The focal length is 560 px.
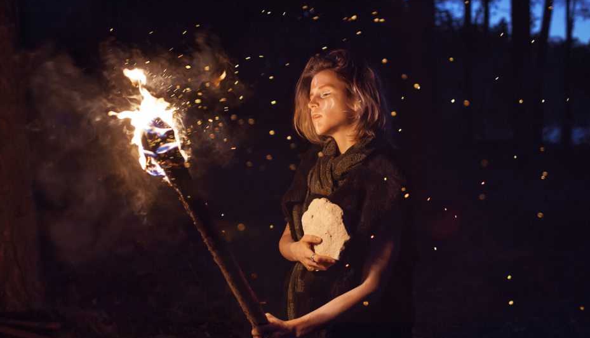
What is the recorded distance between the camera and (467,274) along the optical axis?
7.89 meters

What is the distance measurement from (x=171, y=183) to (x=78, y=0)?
18.7 ft

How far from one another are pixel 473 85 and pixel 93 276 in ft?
102

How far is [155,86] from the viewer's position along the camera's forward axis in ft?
13.9

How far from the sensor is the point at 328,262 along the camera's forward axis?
2.53 meters

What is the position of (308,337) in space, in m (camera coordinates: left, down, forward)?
(-0.07, 0.82, 2.72)

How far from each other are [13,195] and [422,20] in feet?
15.4

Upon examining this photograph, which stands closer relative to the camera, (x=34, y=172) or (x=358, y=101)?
(x=358, y=101)

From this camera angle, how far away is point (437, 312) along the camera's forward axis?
6.53m

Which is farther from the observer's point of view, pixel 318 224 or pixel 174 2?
pixel 174 2

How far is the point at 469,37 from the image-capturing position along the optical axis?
813 inches

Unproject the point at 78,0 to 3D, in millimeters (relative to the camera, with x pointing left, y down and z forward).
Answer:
(2729, -2117, 7047)

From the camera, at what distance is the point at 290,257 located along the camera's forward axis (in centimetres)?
278

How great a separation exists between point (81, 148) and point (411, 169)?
445cm

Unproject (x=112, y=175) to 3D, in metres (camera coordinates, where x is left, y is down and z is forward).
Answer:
(2.53, 0.08, 7.73)

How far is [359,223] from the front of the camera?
2.50m

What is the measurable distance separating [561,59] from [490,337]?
103 ft

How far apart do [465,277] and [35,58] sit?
616cm

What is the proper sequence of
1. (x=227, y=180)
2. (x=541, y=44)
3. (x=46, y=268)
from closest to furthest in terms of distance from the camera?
(x=46, y=268) < (x=227, y=180) < (x=541, y=44)

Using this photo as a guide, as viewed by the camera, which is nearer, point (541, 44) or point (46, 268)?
point (46, 268)

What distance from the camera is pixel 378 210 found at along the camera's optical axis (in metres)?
2.47

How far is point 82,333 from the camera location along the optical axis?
5.67 metres

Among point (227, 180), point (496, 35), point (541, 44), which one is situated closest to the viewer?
point (227, 180)
